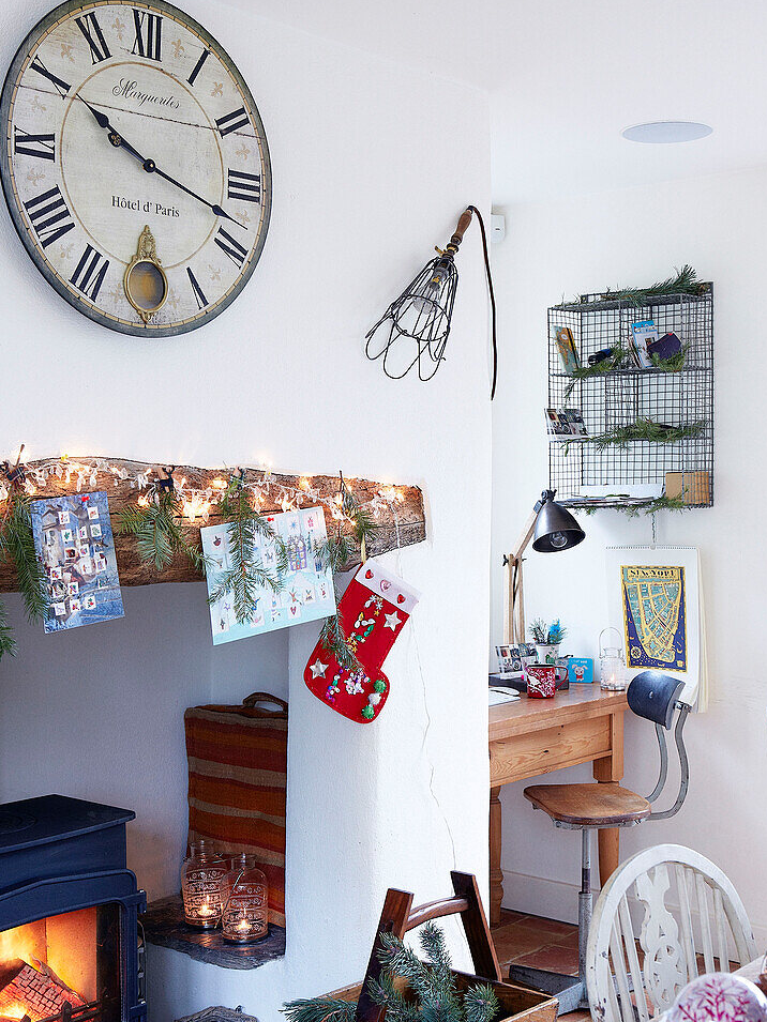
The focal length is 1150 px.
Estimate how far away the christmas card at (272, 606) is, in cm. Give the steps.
Endpoints: (208, 592), (332, 572)
Physical size ≈ 25.5 cm
Size in pixels = √((332 − 208)² + (592 − 572)²) = 126 px
Depth = focal length × physical size ÷ size in pixels = 1150 × 25.5 ÷ 126 = 232.7 cm
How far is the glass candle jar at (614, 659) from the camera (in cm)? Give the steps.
Endpoints: (611, 627), (614, 691)
Physical size ≈ 22.1 cm
Size in pixels = √((614 − 611)² + (691 − 627)²) = 64 px
Depth = focal length × physical size ÷ size in pixels = 1150 × 22.1 ÷ 64 = 397.1 cm
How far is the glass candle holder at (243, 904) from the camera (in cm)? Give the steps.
Endpoints: (243, 853), (243, 943)
Physical size ≈ 22.8 cm
Size in pixels = 943 − 853 = 90 px
Depth = focal length × physical size ÷ size in pixels = 1150 × 22.8 ÷ 90 = 291.3 cm
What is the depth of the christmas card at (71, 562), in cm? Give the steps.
Endpoints: (65, 496), (84, 626)
Physical size ≈ 22.2 cm
Size in pixels = √((84 − 65)² + (626 − 496)²) = 131 px
Depth = focal length × physical size ÷ size in pixels = 1150 × 22.2 ÷ 131 = 194.9 cm
